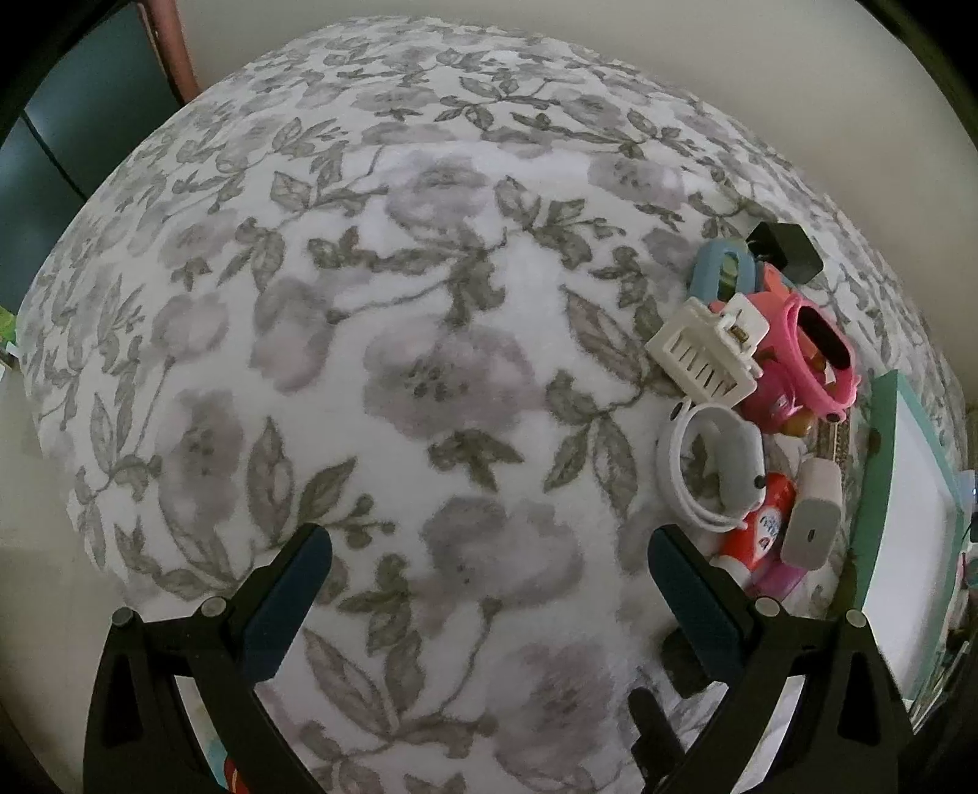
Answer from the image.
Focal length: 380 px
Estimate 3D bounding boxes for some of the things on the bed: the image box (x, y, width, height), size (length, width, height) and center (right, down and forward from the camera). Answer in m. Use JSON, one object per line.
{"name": "white headphones", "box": [656, 398, 110, 135], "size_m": [0.059, 0.045, 0.030], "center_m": [0.097, 0.030, 0.144]}

